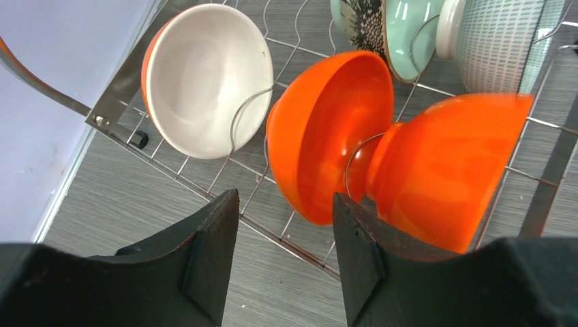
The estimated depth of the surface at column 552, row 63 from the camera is 25.6 cm.
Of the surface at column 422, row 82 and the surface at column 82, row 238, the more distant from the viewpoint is the surface at column 82, row 238.
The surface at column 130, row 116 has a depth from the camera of 33.6 cm.
